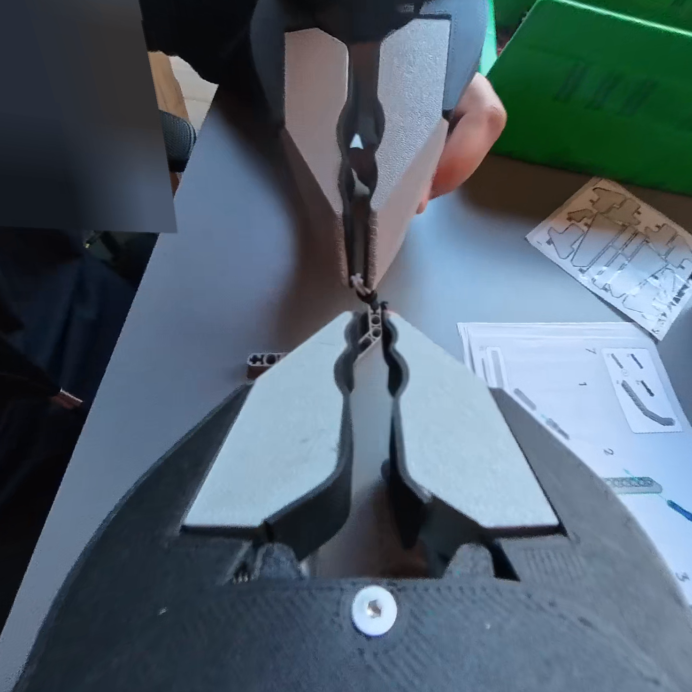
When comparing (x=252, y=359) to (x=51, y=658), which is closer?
(x=51, y=658)

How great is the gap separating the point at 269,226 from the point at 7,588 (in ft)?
0.863

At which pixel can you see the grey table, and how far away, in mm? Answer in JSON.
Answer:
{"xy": [263, 241], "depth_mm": 240}

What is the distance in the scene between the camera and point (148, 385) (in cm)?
19.4

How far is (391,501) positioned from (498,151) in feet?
0.895

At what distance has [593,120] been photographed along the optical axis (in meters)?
0.256

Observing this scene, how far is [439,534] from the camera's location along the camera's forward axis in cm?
6.8

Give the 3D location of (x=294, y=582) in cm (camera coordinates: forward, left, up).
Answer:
(5.4, 0.7, -3.3)

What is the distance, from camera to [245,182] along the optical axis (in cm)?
26.0

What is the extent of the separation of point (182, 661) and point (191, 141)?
442 millimetres

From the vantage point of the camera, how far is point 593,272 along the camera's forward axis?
0.254 m

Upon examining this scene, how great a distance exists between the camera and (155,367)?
19.8cm

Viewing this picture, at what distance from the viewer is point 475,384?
0.095 m

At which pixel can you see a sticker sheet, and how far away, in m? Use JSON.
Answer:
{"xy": [619, 256], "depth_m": 0.262}

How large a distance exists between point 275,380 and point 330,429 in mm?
23

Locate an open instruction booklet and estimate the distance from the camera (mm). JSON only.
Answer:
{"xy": [580, 388], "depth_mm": 212}

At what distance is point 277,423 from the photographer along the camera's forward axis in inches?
3.36

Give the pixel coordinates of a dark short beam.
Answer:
(265, 359)

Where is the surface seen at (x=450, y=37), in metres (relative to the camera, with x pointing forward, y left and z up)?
(0.137, -0.039, 0.112)

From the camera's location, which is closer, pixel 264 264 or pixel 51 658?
pixel 51 658

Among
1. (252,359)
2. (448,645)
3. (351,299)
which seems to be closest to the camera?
(448,645)
